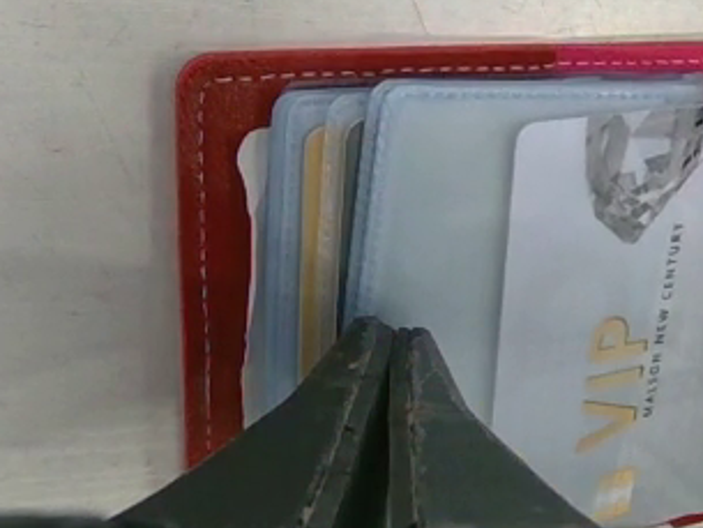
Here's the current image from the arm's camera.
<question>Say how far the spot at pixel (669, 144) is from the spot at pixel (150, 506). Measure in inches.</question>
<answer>roughly 4.3 in</answer>
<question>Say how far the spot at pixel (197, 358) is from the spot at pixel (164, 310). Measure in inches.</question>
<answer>roughly 0.4 in</answer>
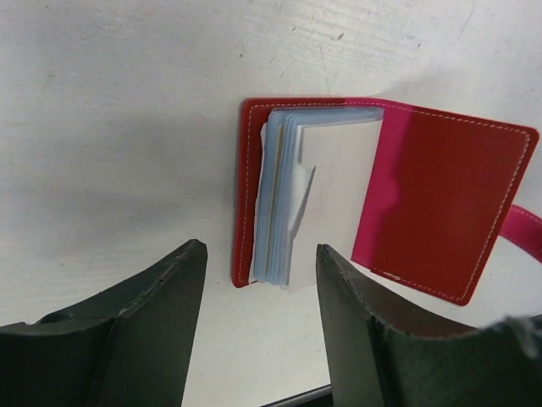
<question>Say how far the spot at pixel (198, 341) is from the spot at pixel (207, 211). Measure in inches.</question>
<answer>roughly 3.4 in</answer>
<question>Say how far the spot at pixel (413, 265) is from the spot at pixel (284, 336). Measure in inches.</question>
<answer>roughly 4.1 in</answer>
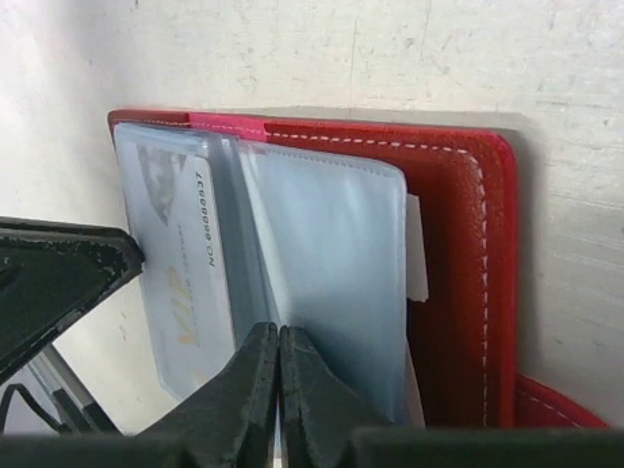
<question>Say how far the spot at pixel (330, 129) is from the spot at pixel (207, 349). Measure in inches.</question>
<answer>roughly 3.3 in</answer>
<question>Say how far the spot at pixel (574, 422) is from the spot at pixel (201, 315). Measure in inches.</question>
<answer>roughly 4.2 in</answer>
